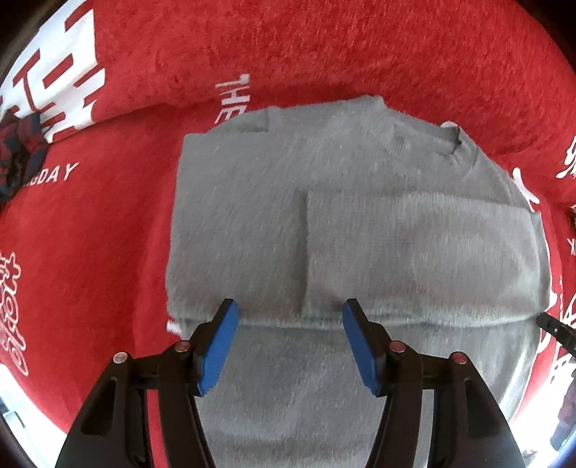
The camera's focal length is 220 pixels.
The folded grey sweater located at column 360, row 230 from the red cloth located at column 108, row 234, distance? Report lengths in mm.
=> 221 mm.
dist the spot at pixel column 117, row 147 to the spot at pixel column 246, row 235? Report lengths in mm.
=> 202 mm.
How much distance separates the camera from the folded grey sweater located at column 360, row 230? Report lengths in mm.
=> 150 mm.
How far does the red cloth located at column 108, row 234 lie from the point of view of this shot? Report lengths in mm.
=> 158 mm.
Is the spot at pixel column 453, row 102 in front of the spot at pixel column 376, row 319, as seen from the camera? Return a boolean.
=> False
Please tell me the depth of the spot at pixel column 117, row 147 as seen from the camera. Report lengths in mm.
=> 179 mm.
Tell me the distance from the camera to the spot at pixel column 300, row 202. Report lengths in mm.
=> 152 mm.
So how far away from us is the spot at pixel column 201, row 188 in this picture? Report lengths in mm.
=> 157 mm.
